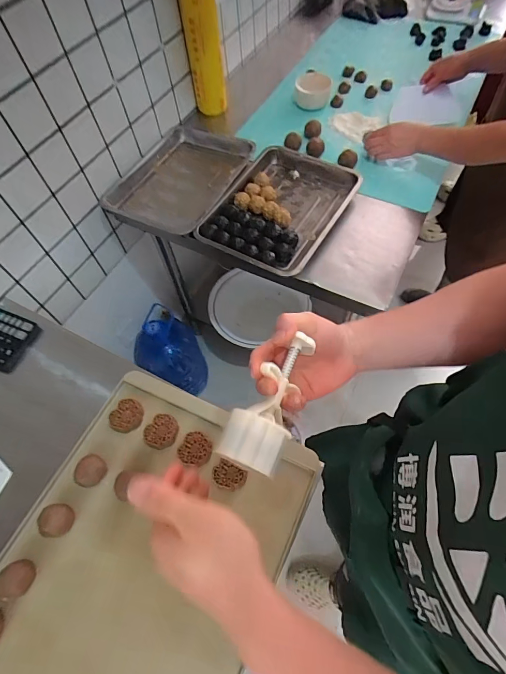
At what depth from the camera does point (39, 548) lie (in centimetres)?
55.3

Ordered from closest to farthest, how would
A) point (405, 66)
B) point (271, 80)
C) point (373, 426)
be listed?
point (373, 426)
point (405, 66)
point (271, 80)

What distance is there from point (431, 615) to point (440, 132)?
842 millimetres

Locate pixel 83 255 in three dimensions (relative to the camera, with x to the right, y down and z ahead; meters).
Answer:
(-0.459, -0.220, 0.957)

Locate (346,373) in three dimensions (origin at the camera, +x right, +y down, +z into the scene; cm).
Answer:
(11.2, 4.4, 42.6)

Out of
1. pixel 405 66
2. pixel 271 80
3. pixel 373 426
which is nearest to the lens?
pixel 373 426

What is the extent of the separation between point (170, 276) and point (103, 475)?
816 millimetres

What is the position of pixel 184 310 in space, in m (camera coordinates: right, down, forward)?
(-0.272, -0.104, 1.409)

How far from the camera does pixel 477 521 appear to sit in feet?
0.78

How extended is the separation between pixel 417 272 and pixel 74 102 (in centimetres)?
144.3

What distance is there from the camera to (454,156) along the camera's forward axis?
752 millimetres

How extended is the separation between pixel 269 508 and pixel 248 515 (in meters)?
0.04

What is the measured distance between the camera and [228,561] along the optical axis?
10.23 inches

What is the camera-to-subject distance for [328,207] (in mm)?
864

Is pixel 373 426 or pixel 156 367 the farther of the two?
pixel 156 367

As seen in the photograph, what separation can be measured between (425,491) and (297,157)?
32.37 inches

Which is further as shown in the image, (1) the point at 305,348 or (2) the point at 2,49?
(2) the point at 2,49

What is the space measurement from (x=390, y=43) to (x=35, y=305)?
1171 mm

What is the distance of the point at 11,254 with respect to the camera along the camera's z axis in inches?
31.26

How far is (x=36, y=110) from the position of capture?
2.316 feet

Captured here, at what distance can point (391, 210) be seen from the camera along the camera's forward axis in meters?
0.85

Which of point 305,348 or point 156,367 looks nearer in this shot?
point 305,348

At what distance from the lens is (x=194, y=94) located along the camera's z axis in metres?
1.03
